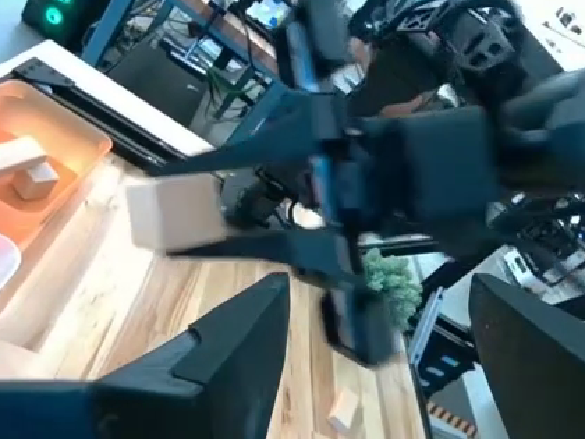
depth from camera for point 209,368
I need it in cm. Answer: 6.4 centimeters
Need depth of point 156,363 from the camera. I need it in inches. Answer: 2.6 inches
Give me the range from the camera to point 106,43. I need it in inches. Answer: 64.7 inches
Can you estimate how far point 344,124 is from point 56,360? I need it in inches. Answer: 14.3 inches
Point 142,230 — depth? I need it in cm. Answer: 22.0 centimeters
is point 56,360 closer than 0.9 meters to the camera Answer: yes
